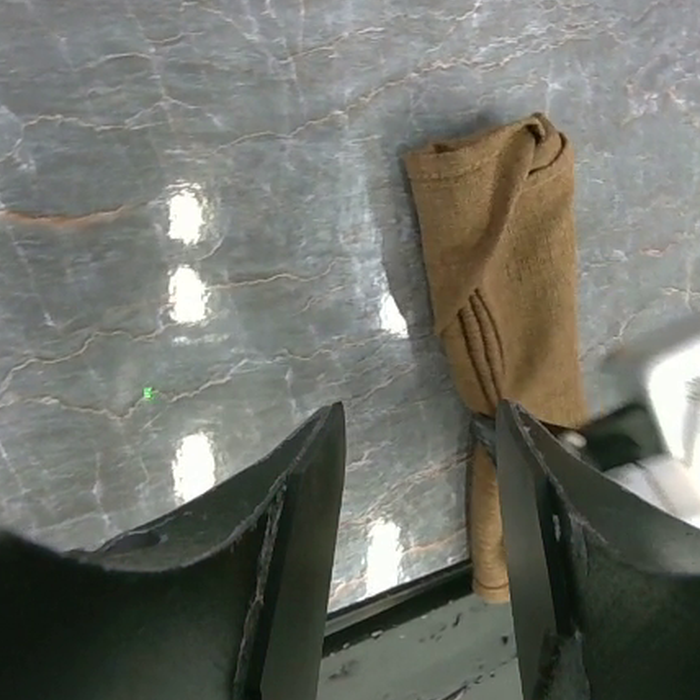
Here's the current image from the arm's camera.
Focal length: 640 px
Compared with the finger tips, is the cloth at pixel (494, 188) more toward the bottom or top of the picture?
Top.
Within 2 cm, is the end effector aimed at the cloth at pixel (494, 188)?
No.
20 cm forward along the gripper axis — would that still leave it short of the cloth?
No.
